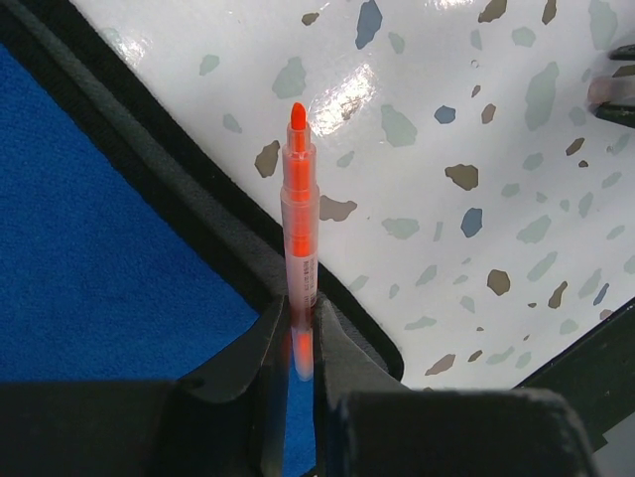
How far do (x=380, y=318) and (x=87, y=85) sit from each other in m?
0.162

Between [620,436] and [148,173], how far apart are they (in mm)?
400

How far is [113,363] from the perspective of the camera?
17.1 cm

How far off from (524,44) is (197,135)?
0.137 meters

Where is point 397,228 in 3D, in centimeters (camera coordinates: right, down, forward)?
(3.5, -0.6, 18.3)

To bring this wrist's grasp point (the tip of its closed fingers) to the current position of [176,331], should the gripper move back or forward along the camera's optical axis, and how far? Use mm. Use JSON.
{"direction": "forward", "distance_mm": 23}

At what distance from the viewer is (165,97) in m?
0.136

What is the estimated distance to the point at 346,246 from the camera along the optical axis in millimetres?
181

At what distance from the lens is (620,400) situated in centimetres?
29.0

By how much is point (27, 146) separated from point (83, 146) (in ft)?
0.055

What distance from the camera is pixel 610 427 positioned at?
0.304 meters

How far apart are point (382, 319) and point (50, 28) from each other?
0.591 feet

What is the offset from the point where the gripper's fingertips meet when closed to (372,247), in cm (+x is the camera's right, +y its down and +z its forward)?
(3.1, -2.1, 3.7)

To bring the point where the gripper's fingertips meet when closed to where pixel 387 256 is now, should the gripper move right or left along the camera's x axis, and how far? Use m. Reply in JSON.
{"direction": "right", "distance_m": 0.039}

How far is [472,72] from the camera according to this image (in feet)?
0.517

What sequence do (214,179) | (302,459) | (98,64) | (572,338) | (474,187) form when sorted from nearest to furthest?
(98,64) → (214,179) → (474,187) → (302,459) → (572,338)

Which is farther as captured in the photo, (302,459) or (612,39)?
(302,459)

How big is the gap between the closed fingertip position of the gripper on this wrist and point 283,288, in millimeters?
32

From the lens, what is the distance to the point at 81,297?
0.502 feet

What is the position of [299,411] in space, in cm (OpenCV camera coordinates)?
(-1.4, 9.3, 21.1)

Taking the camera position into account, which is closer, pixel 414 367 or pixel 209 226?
pixel 209 226

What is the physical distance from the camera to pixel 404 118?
0.525 ft

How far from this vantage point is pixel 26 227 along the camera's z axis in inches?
5.38

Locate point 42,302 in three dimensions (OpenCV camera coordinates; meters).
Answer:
(-0.110, 0.024, 0.150)

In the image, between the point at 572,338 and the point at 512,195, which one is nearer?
the point at 512,195

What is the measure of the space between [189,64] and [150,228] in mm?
61

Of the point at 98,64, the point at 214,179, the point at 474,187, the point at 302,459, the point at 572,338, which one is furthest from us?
the point at 572,338
